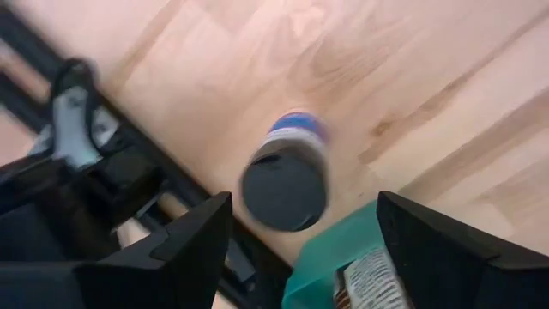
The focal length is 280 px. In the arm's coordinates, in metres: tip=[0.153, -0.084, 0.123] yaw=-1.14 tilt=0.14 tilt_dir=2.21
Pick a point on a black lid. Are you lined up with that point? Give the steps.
Black lid: pixel (283, 179)
Where the gripper would land: (305, 173)
Gap right in the image ≈ -0.012 m
Gap up in the image ≈ -0.004 m
Image right, in the arm's axes = (cos(yaw), sin(yaw)) = (cos(-1.14), sin(-1.14)) = (0.418, -0.909)
Image up, in the arm's axes = (-sin(yaw), cos(yaw)) = (0.909, 0.418)
Move = gap right * image right + gap up * image up = -0.012 * (0.418, -0.909) + (-0.004) * (0.909, 0.418) = (-0.009, 0.009) m
Goal = tip + move = (0.153, -0.084) + (-0.009, 0.009) = (0.144, -0.075) m
Length of the move = sqrt((-0.009)^2 + 0.009^2) = 0.013 m
Lined up (within 0.02 m)? 0.013 < 0.02, so yes
